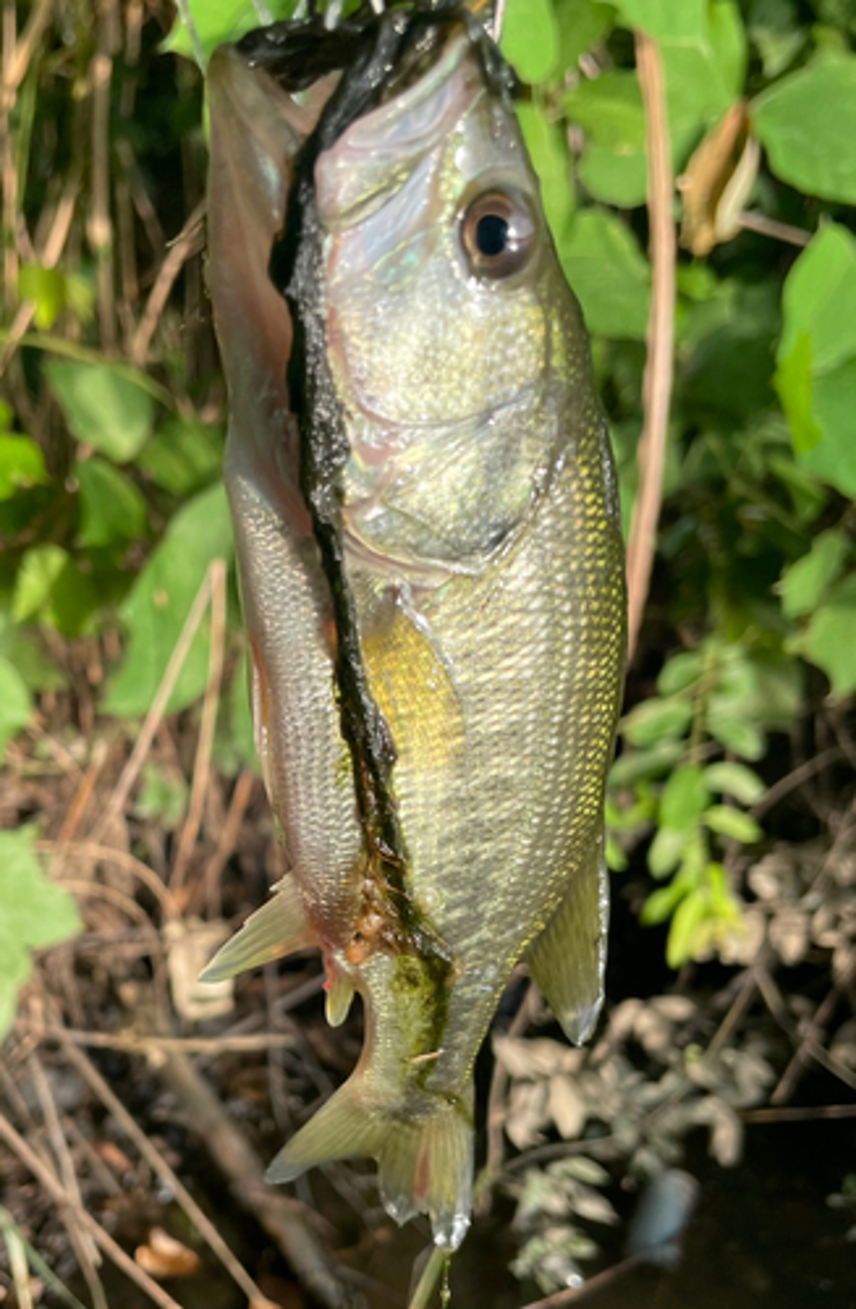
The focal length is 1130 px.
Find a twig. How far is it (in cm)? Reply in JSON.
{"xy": [655, 336], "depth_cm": 28.1}
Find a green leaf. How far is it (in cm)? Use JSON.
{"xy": [171, 608], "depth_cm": 32.8}
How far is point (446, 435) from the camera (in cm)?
18.5
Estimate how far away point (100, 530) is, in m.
0.360
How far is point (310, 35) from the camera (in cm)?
16.3
